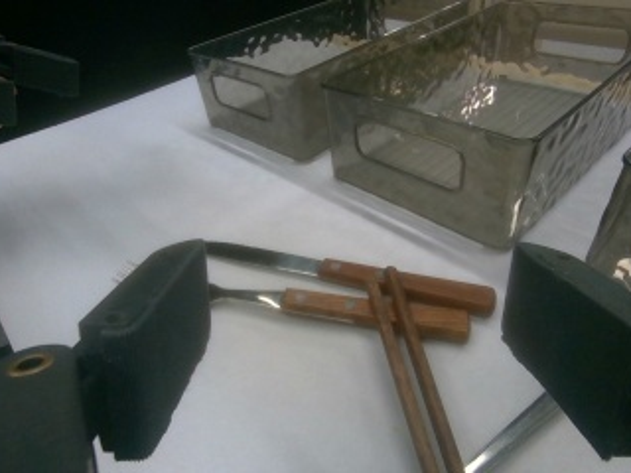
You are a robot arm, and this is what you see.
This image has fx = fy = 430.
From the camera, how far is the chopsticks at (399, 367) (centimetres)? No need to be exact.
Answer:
around 19 cm
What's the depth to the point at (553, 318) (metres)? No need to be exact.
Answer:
around 0.08 m
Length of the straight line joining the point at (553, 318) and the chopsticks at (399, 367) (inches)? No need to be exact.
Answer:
around 5 in
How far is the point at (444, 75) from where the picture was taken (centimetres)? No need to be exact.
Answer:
around 41 cm
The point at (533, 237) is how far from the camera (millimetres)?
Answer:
around 267 mm
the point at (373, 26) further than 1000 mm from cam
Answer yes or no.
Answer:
no
